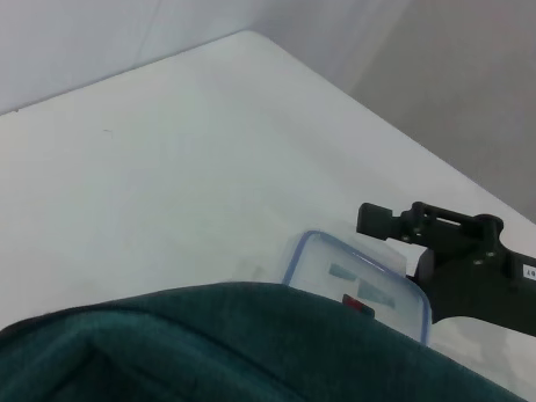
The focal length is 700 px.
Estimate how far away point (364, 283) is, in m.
0.53
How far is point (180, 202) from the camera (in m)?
0.51
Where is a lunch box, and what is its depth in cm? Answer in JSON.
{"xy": [352, 289], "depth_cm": 52.1}
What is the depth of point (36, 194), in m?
0.45
